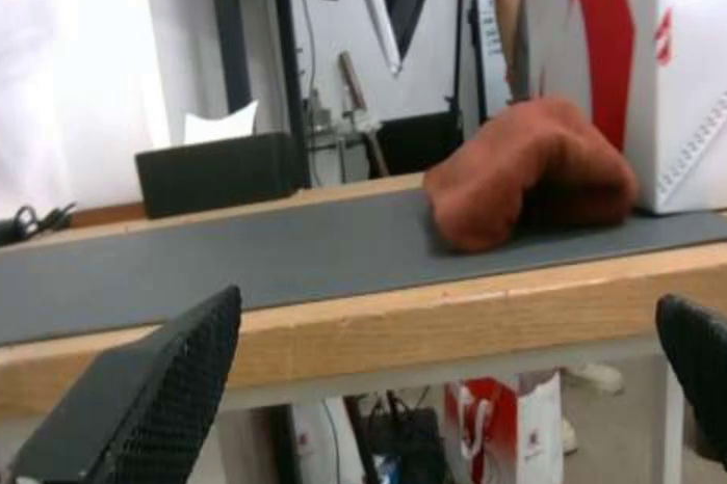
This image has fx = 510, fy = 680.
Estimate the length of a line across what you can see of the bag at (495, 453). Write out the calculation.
Actual size ≈ 32.9 cm
Edge pixels: (447, 455), (562, 451)
Apparent size = √((562 − 447)² + (455 − 451)²) = 115 px
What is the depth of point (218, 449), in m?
0.91
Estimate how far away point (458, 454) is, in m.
1.46
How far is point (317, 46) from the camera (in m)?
2.70
